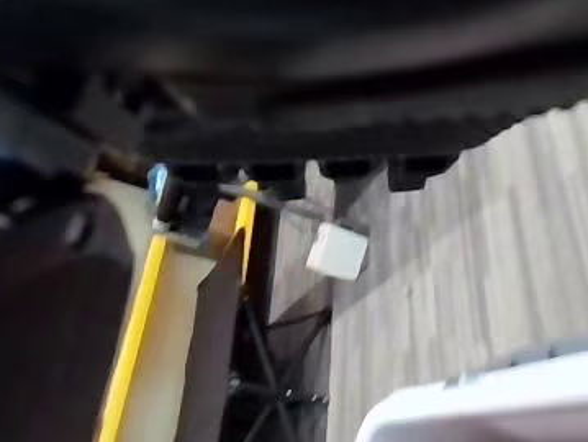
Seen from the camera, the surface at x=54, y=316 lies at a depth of 6.0 cm.
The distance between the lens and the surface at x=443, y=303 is 118.8 cm.
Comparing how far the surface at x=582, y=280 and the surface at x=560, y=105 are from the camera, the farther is the surface at x=582, y=280.
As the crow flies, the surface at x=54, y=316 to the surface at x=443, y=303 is 120.6 cm.
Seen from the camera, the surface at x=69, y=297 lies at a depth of 6.1 cm.
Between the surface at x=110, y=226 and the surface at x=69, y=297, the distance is 1.1 cm.
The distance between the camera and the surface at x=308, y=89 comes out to 5.8 cm.
